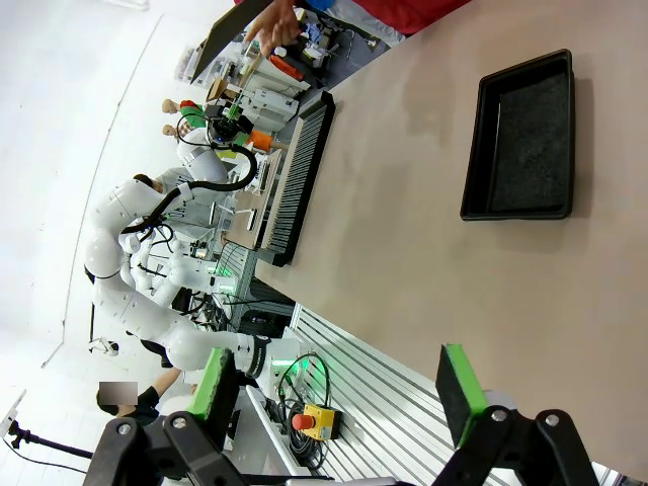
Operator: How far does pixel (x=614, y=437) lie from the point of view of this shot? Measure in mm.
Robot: Depth: 191 mm.
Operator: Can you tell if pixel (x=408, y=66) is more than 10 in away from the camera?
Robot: Yes.
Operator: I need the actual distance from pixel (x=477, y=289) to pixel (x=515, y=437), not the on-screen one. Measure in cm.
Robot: Estimated: 31.3 cm.
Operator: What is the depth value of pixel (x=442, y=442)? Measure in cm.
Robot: Its depth is about 52.2 cm.
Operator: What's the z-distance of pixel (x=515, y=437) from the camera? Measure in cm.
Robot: It's about 8.6 cm away.
